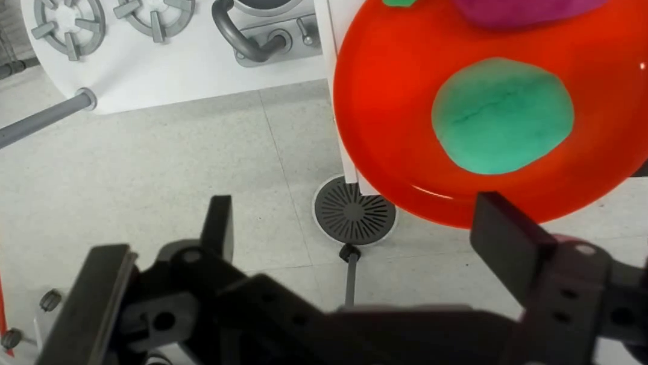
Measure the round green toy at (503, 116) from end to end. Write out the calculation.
Real size ≈ 6.1 cm
Opposite edges: (477, 63), (527, 164)
Size in the image = √((527 - 477)² + (164 - 63)²) = 113 px
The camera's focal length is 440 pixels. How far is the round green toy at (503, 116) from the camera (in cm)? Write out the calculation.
Distance from the camera = focal length × real size / size in the image = 440 × 6.1 / 113 = 23.8 cm
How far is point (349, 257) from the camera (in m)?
1.212
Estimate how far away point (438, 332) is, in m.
0.090
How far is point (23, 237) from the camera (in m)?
1.707
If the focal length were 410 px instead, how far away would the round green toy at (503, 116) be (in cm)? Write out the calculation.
Distance from the camera = focal length × real size / size in the image = 410 × 6.1 / 113 = 22.1 cm
